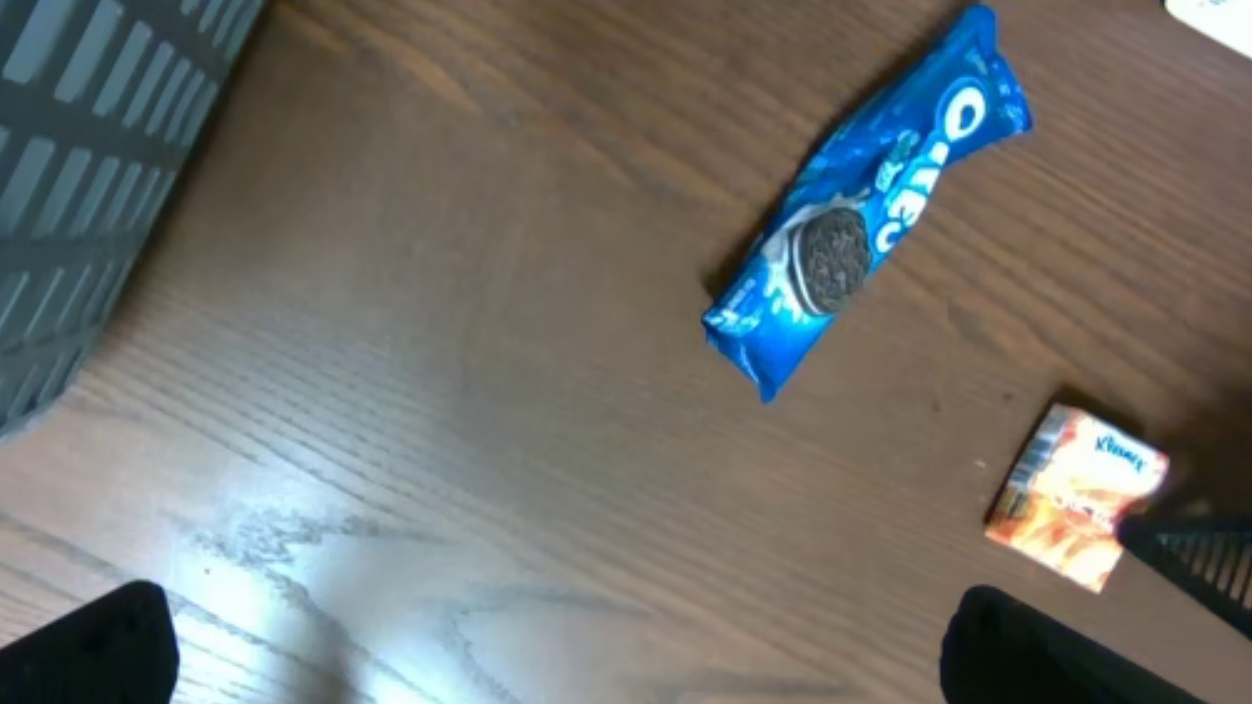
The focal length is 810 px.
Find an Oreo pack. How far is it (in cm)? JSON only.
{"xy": [951, 108], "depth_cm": 33.8}
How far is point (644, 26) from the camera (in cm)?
36.2
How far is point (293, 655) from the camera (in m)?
0.369
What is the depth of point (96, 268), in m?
0.289
